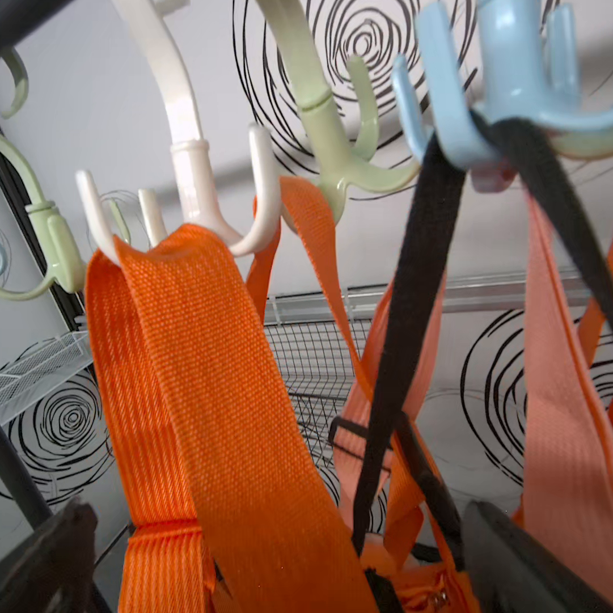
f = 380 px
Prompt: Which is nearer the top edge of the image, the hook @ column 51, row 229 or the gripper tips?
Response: the hook @ column 51, row 229

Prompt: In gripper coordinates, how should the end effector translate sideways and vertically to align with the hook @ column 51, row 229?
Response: left 12.8 cm, up 2.9 cm

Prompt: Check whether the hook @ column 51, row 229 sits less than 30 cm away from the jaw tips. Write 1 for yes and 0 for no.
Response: 1

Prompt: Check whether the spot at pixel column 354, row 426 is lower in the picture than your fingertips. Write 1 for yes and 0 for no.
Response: 0

